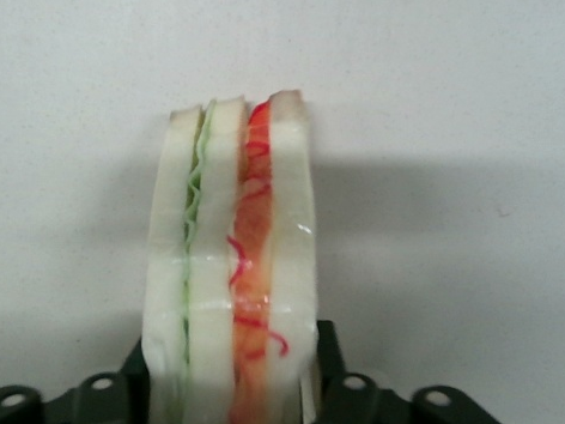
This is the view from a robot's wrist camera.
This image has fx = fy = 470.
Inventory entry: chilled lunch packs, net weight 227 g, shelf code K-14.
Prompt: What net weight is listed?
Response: The listed net weight is 227 g.

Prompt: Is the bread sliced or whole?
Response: Sliced

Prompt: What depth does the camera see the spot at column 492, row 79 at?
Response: The spot at column 492, row 79 sits about 180 mm away.

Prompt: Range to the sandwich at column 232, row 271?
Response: 128 mm or so.

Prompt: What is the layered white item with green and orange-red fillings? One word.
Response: Sandwich

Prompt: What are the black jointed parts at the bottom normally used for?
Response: Gripping and holding things

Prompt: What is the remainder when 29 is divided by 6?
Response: The remainder is 5.

